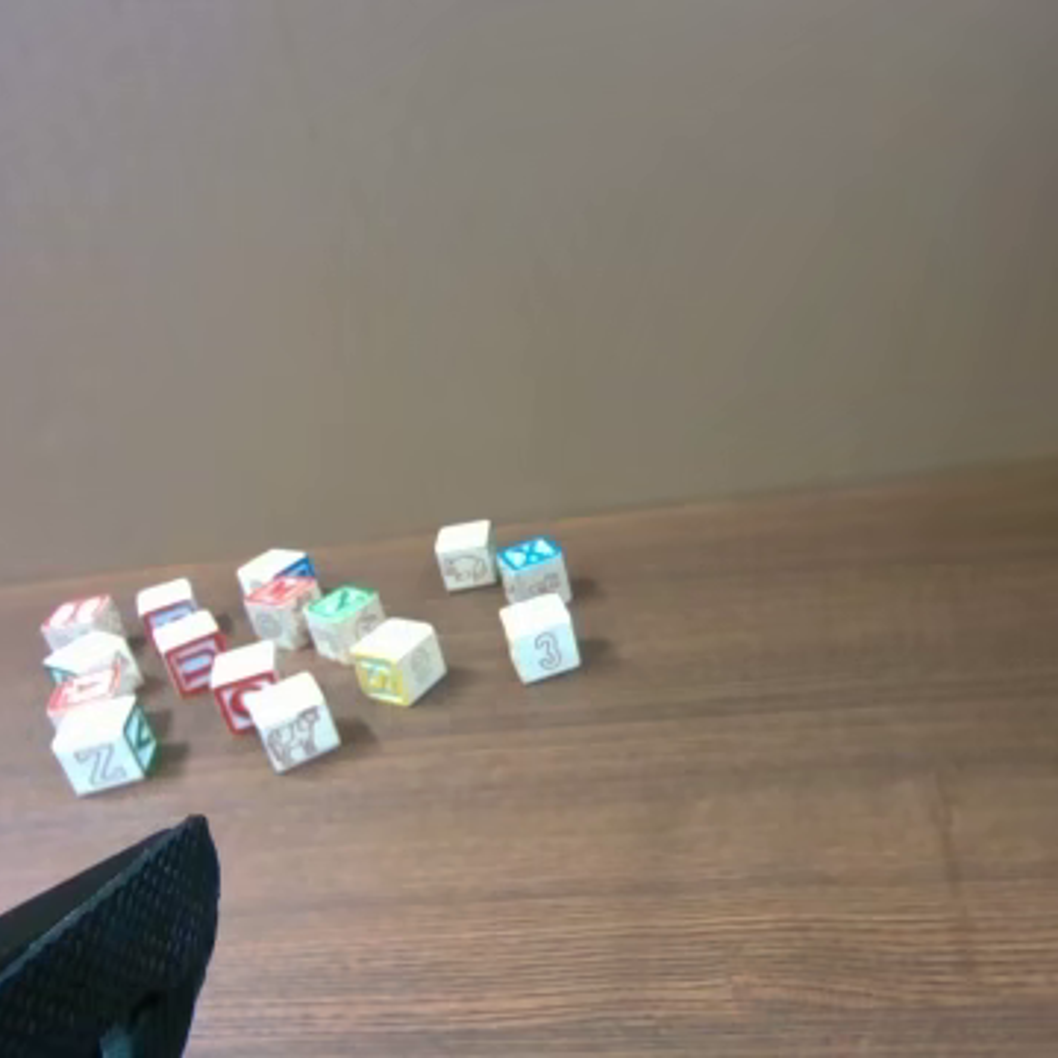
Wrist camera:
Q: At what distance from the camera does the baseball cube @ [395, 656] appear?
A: The baseball cube @ [395, 656] sits about 45.9 cm away.
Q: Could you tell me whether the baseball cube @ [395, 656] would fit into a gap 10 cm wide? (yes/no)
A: Yes.
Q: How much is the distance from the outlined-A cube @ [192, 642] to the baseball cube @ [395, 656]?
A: The distance is about 12.6 cm.
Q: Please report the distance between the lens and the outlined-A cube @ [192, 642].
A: 50.0 cm or so.
